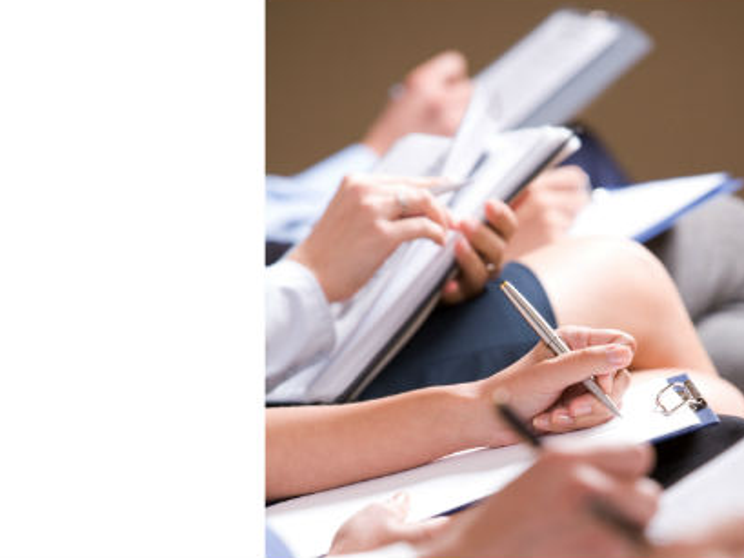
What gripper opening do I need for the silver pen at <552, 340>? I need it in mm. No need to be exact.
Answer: ~11 millimetres
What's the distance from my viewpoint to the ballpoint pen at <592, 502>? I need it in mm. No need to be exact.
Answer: ~770 millimetres
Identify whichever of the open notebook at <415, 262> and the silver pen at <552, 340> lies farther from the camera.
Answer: the open notebook
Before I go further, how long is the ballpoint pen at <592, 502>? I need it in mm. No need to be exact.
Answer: ~116 millimetres
